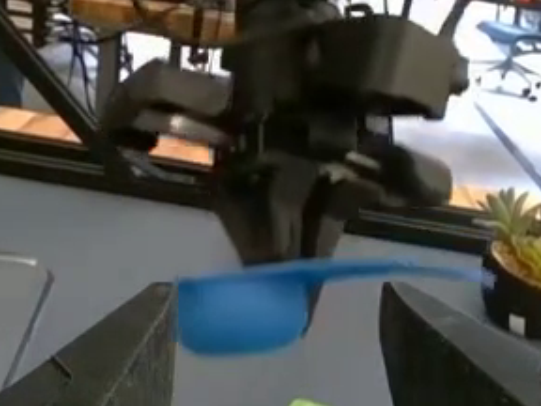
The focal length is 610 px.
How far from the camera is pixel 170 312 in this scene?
0.09 meters

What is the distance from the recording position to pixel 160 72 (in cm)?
23.6

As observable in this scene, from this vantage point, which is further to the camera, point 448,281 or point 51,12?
point 51,12

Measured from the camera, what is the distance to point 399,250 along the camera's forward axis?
25.01 inches

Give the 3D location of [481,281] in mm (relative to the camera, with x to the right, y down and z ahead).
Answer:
(187, 69, 554)

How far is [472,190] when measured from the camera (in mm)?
784

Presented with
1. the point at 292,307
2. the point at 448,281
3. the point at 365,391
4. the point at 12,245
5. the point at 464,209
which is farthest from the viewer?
the point at 464,209

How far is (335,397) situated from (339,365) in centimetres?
3.5

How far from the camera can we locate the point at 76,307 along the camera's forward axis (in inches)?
18.31

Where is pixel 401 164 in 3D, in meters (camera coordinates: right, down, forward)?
(0.065, -0.019, 0.313)

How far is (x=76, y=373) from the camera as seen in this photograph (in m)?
0.07

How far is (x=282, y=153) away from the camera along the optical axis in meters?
0.27

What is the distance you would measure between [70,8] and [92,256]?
1.26 metres

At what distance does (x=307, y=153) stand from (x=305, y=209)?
0.087 ft

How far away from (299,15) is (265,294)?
131mm

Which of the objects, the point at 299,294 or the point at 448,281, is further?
the point at 448,281

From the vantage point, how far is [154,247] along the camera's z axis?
564 mm

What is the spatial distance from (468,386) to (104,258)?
0.49 meters

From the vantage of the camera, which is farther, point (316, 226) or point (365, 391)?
point (365, 391)

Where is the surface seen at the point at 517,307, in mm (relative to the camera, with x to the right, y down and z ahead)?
(200, 85, 508)

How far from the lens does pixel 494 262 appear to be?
523mm

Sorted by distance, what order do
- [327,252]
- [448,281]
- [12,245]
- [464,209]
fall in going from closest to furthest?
[327,252] < [12,245] < [448,281] < [464,209]

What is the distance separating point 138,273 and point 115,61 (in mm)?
1262
